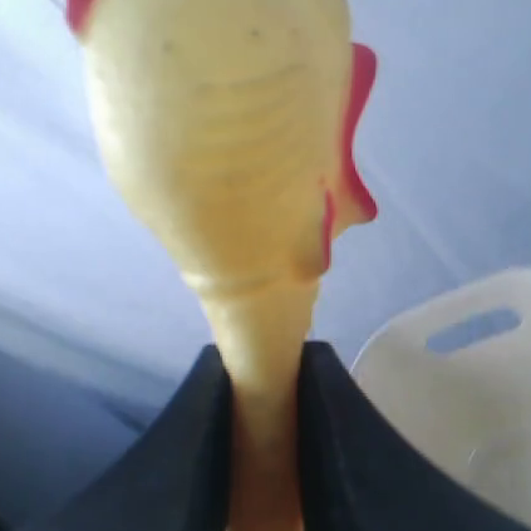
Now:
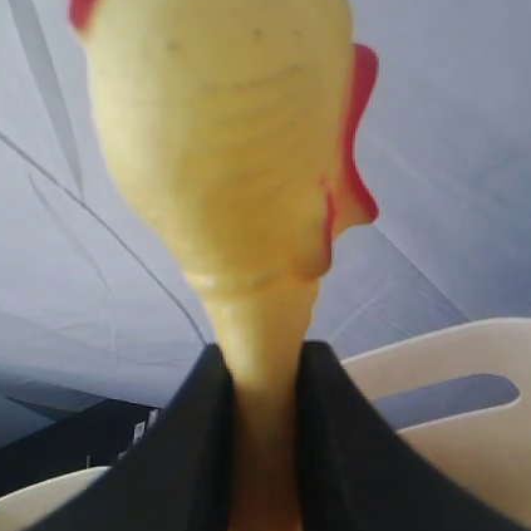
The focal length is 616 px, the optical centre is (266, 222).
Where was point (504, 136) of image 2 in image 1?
[521, 210]
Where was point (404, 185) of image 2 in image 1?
[460, 239]
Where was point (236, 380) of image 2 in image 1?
moved
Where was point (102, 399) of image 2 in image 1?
hidden
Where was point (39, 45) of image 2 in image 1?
hidden
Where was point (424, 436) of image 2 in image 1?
[472, 357]
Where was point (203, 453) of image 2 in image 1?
on the gripper
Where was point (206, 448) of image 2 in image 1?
on the gripper
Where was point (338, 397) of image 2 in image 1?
on the gripper
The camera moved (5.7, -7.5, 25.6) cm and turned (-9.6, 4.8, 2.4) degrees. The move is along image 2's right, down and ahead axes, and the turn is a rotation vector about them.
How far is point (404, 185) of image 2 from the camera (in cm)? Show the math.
Match in image 1: (460, 239)
Lens distortion: small
With the camera's turn undone = (460, 239) rotated by (9.6, -4.8, -2.4) degrees = (405, 129)
Parallax in y = 129 − 185 = -56 px
Pixels from centre = 129 − 222 = -93 px
Depth = (focal length × move down − pixels from centre × move ahead) ÷ parallax = (616 × (-7.5) − (-93) × 25.6) ÷ (-56) = (-4620 − (-2380.8)) ÷ (-56) = -2239.2 ÷ (-56) = 40.0 cm
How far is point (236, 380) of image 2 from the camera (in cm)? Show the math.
Match in image 1: it moved, so can't triangulate
Depth by eye ≈ 10.2 cm
